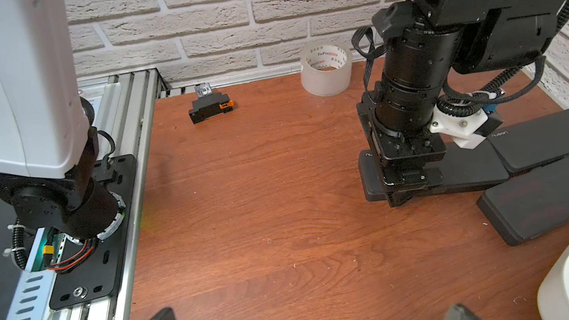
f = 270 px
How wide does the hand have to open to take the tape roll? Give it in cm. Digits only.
8.9
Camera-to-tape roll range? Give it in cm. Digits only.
53.1
